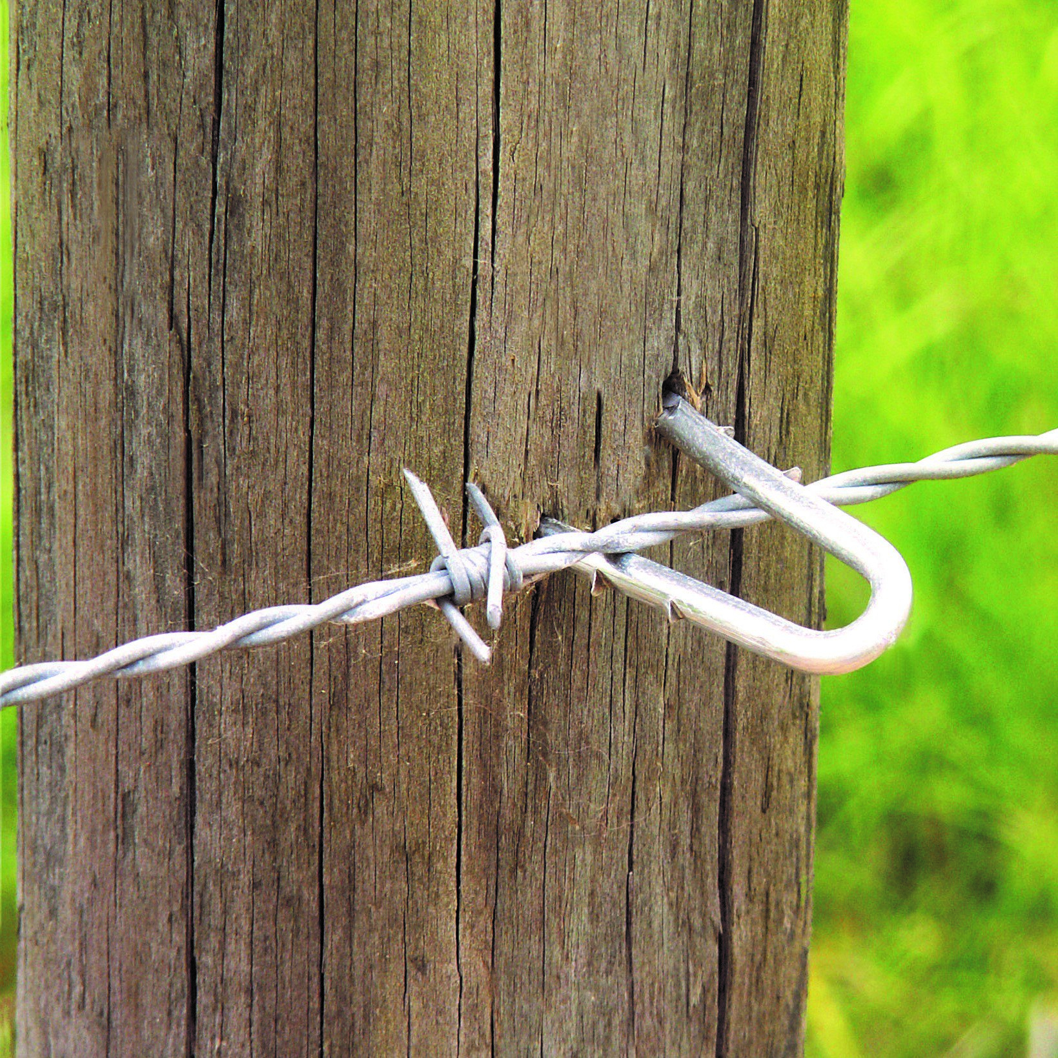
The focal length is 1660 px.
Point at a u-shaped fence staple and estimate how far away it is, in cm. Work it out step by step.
Pixel: (799, 518)
Edges: (657, 430), (885, 647)
Apparent size = sqrt((885 - 657)^2 + (647 - 430)^2) = 315 px
Actual size: about 4.3 cm
Depth = focal length * actual size / apparent size = 1660 * 4.3 / 315 = 22.7 cm
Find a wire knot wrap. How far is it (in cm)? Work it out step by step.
Pixel: (470, 563)
Edges: (408, 470), (489, 658)
Apparent size = sqrt((489 - 408)^2 + (658 - 470)^2) = 205 px
Actual size: about 2.8 cm
Depth = focal length * actual size / apparent size = 1660 * 2.8 / 205 = 22.7 cm
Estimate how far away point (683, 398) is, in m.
0.25
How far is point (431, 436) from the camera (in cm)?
24.2
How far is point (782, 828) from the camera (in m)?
0.28
